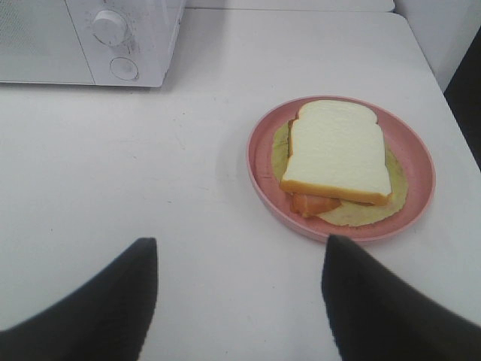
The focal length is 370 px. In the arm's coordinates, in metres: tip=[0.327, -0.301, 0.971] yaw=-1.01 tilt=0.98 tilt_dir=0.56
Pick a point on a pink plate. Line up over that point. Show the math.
Pink plate: at (409, 150)
Spot straight below the gripper: below the image
Offset right in the image ≈ 0.206 m
Offset up in the image ≈ 0.227 m
Image right, in the arm's axes = (cos(yaw), sin(yaw)) = (cos(-1.01), sin(-1.01)) = (0.532, -0.847)
Image up, in the arm's axes = (-sin(yaw), cos(yaw)) = (0.847, 0.532)
Move = offset right × image right + offset up × image up = 0.206 × (0.532, -0.847) + 0.227 × (0.847, 0.532) = (0.302, -0.054) m
New position = tip + move = (0.327, -0.301) + (0.302, -0.054) = (0.629, -0.355) m
Distance to move = √(0.302² + (-0.054)²) = 0.307 m
Lined up before moving (within 0.02 m)? 0.307 ≥ 0.02, so no
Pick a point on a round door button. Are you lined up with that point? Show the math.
Round door button: at (109, 25)
Spot straight below the gripper: below the image
Offset right in the image ≈ -0.145 m
Offset up in the image ≈ 0.338 m
Image right, in the arm's axes = (cos(yaw), sin(yaw)) = (cos(-1.01), sin(-1.01)) = (0.532, -0.847)
Image up, in the arm's axes = (-sin(yaw), cos(yaw)) = (0.847, 0.532)
Move = offset right × image right + offset up × image up = -0.145 × (0.532, -0.847) + 0.338 × (0.847, 0.532) = (0.209, 0.303) m
New position = tip + move = (0.327, -0.301) + (0.209, 0.303) = (0.536, 0.002) m
Distance to move = √(0.209² + 0.303²) = 0.368 m
Lined up (within 0.02 m)? 0.368 ≥ 0.02, so no
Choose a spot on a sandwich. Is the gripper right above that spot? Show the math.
Sandwich: at (343, 178)
Spot straight below the gripper: below the image
Offset right in the image ≈ 0.109 m
Offset up in the image ≈ 0.164 m
Image right, in the arm's axes = (cos(yaw), sin(yaw)) = (cos(-1.01), sin(-1.01)) = (0.532, -0.847)
Image up, in the arm's axes = (-sin(yaw), cos(yaw)) = (0.847, 0.532)
Move = offset right × image right + offset up × image up = 0.109 × (0.532, -0.847) + 0.164 × (0.847, 0.532) = (0.197, -0.005) m
New position = tip + move = (0.327, -0.301) + (0.197, -0.005) = (0.524, -0.306) m
Distance to move = √(0.197² + (-0.005)²) = 0.197 m
Lined up (within 0.02 m)? 0.197 ≥ 0.02, so no
